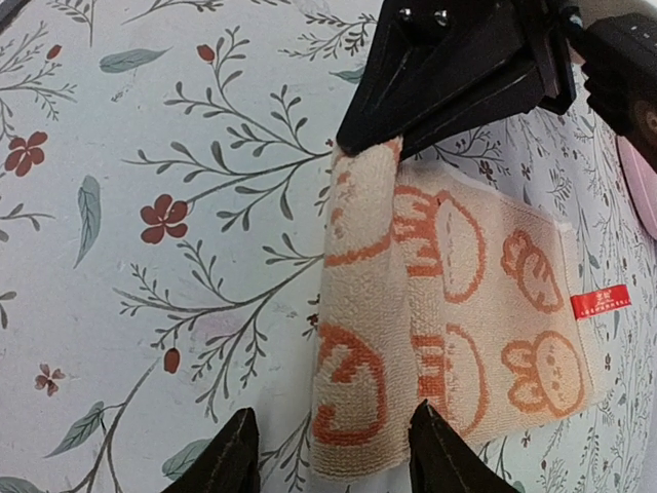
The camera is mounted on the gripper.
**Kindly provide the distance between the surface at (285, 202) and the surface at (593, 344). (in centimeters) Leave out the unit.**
22.0

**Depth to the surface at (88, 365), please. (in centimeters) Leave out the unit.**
9.0

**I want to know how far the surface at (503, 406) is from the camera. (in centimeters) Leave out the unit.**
13.9

